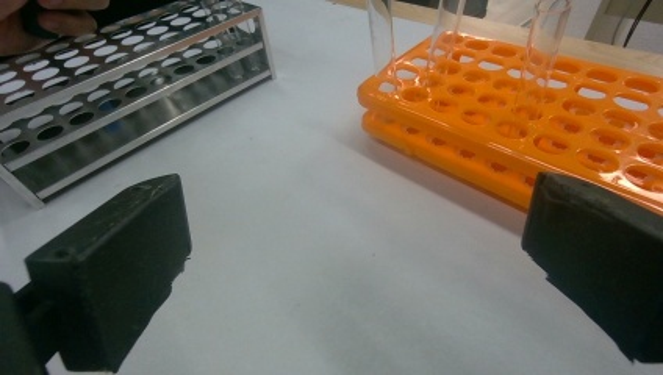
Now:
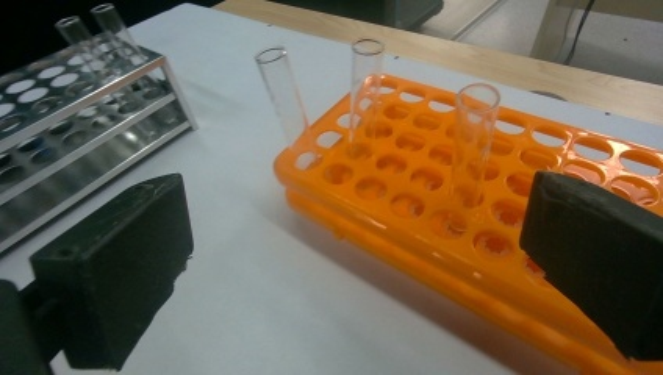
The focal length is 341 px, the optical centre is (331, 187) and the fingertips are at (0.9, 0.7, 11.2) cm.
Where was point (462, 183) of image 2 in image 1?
[523, 104]
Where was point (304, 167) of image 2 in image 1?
[385, 91]
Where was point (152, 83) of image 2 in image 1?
[246, 34]
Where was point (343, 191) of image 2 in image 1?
[419, 106]
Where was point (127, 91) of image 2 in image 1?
[226, 36]
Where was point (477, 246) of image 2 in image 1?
[538, 144]
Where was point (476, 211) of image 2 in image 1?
[536, 122]
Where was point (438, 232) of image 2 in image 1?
[503, 134]
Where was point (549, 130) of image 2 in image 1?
[602, 74]
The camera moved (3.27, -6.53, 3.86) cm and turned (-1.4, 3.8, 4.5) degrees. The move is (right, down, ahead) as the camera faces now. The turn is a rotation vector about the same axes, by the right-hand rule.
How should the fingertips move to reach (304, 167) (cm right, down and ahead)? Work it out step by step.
In image 1: (385, 91)
Lens distortion: small
Corrected for the turn = (385, 91) rotated by (1.4, -3.8, -4.5) degrees = (354, 80)
Parallax in y = 80 - 167 = -87 px
Pixels from centre = 80 - 187 = -107 px
Depth = (focal length × move down - pixels from centre × move ahead) / parallax = (341 × (-6.53) - (-107) × 3.86) / (-87) = (-2226.73 - (-413.02)) / (-87) = -1813.71 / (-87) = 20.8 cm
Right of the camera = (x - centre x) × depth / focal length = (304 - 331) × 20.8 / 341 = -1.6 cm
Down from the camera = (y - centre y) × depth / focal length = (167 - 187) × 20.8 / 341 = -1.2 cm
From the fingertips = (right, down, depth) - fingertips = (-1.6, -1.2, 20.8) - (0.9, 0.7, 11.2) = (-2.5, -1.9, 9.6) cm
Between the fingers? no
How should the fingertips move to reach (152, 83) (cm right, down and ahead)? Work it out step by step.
In image 1: (246, 34)
Lens distortion: small
Corrected for the turn = (246, 34) rotated by (1.4, -3.8, -4.5) degrees = (208, 29)
Parallax in x = 208 - 152 = 56 px
Pixels from centre = 208 - 331 = -123 px
Depth = (focal length × move right - pixels from centre × move ahead) / parallax = (341 × 3.27 - (-123) × 3.86) / 56 = (1115.07 - (-474.78)) / 56 = 1589.85 / 56 = 28.4 cm
Right of the camera = (x - centre x) × depth / focal length = (152 - 331) × 28.4 / 341 = -14.9 cm
Down from the camera = (y - centre y) × depth / focal length = (83 - 187) × 28.4 / 341 = -8.7 cm
From the fingertips = (right, down, depth) - fingertips = (-14.9, -8.7, 28.4) - (0.9, 0.7, 11.2) = (-15.8, -9.4, 17.2) cm
Between the fingers? no
